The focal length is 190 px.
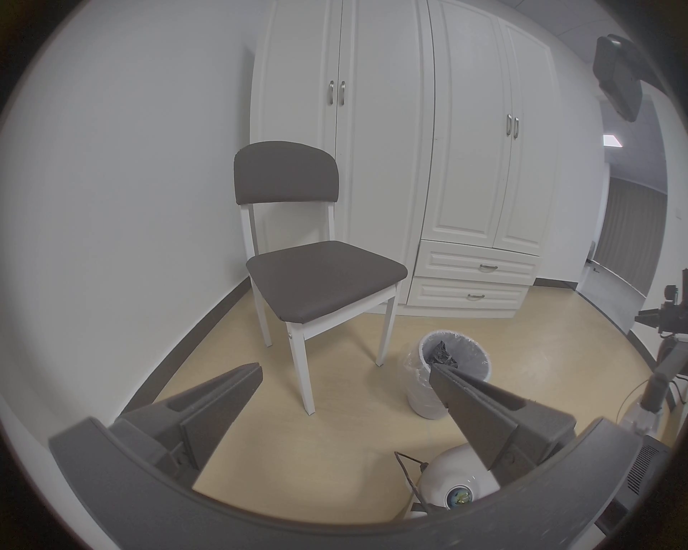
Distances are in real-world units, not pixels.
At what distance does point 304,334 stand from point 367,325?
0.621 m

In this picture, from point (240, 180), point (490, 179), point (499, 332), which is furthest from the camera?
point (499, 332)

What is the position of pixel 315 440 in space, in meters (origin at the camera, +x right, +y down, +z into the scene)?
(-0.083, 0.497, 0.440)

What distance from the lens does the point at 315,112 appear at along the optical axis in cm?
60.8

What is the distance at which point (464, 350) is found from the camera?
519 millimetres

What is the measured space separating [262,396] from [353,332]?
50.0 centimetres

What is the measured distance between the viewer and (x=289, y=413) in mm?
513

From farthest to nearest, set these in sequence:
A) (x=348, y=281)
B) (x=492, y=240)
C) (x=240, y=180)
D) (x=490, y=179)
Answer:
(x=492, y=240), (x=490, y=179), (x=240, y=180), (x=348, y=281)

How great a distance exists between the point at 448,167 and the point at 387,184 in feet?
0.911

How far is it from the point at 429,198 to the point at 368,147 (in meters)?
0.337

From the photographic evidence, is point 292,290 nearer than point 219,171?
Yes

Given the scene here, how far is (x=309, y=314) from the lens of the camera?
1.082 ft

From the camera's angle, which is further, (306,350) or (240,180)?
(306,350)

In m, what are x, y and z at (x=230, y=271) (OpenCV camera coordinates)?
(-0.663, -0.027, 0.992)

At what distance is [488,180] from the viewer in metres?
0.644

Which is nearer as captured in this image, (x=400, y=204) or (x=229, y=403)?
(x=229, y=403)

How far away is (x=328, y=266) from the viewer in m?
0.504

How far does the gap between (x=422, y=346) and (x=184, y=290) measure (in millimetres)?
953

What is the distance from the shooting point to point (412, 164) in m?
0.669

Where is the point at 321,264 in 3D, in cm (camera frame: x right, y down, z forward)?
(-6.0, -3.2, 51.2)

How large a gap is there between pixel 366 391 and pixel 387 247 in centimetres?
61.5

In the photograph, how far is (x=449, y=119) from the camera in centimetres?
55.6

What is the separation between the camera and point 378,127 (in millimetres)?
617
